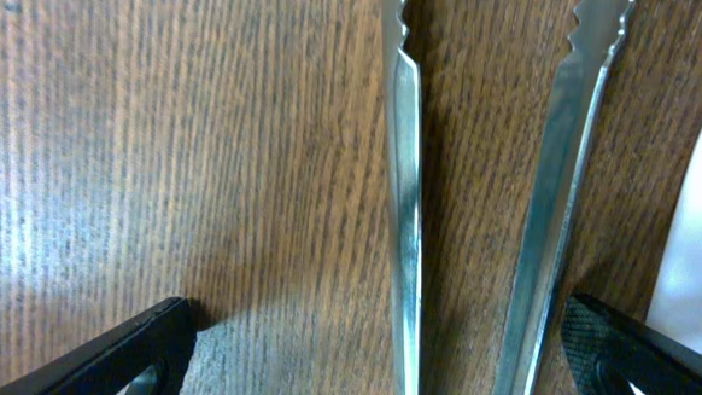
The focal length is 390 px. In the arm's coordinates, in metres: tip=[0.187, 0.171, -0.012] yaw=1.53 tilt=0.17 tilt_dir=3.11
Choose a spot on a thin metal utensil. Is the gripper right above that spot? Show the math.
Thin metal utensil: at (606, 6)
Going straight down, the gripper lands at: (377, 312)
Gap right in the picture ≈ 0.044 m
Gap up in the picture ≈ 0.071 m
Picture right, in the arm's axes = (cos(yaw), sin(yaw)) = (cos(1.53), sin(1.53)) = (0.041, 0.999)
Picture up, in the arm's axes = (-sin(yaw), cos(yaw)) = (-0.999, 0.041)
Move = gap right × picture right + gap up × picture up = 0.044 × (0.041, 0.999) + 0.071 × (-0.999, 0.041) = (-0.069, 0.047) m
Goal = tip + move = (0.187, 0.171) + (-0.069, 0.047) = (0.118, 0.218) m
Length of the move = √((-0.069)² + 0.047²) = 0.083 m
Lined up (within 0.02 m)? 0.083 ≥ 0.02, so no
